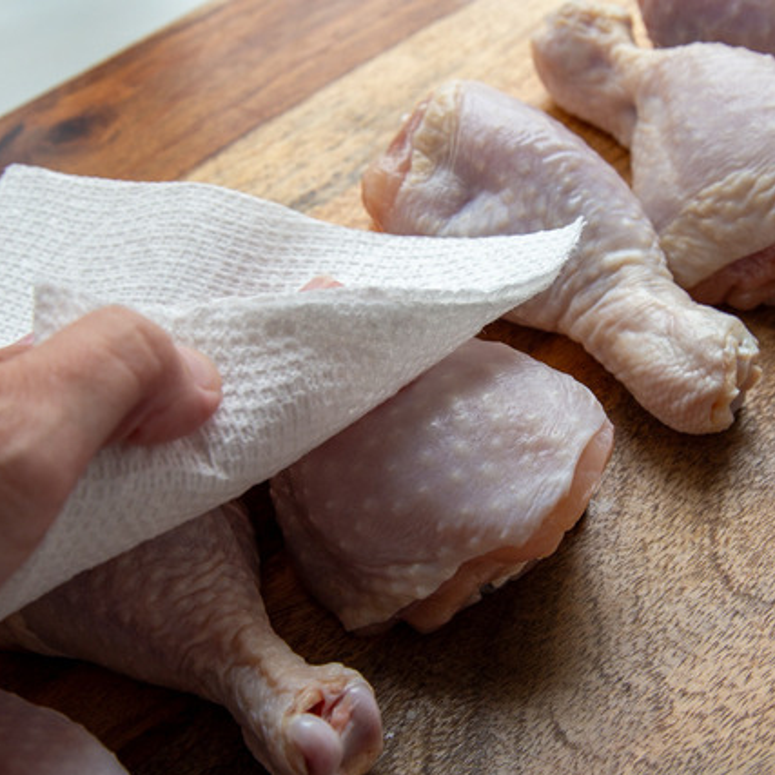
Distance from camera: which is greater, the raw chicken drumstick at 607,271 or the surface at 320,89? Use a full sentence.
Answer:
Comparing the surface at 320,89 and the raw chicken drumstick at 607,271, the more distant object is the surface at 320,89.
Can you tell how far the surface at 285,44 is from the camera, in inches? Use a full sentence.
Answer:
Measured from the camera, the surface at 285,44 is 25 in away.
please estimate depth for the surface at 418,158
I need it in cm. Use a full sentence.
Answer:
The z-distance from the camera to the surface at 418,158 is 53 cm.
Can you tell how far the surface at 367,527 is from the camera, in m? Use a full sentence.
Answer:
The depth of the surface at 367,527 is 0.46 m.
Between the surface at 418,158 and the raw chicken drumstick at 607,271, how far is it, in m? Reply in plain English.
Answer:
Straight-line distance, the raw chicken drumstick at 607,271 to the surface at 418,158: 0.07 m.
